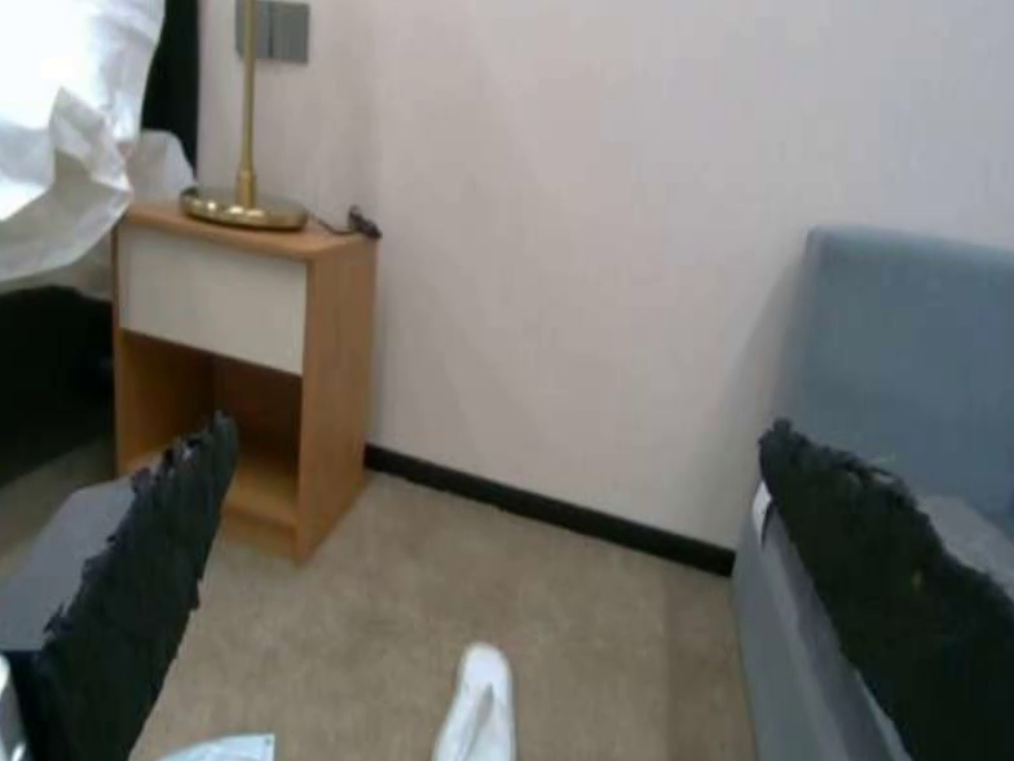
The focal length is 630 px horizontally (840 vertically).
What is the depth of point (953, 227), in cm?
110.1
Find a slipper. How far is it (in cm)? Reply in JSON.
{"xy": [476, 749], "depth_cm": 86.2}
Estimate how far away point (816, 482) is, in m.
0.103
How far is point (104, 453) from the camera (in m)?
1.351
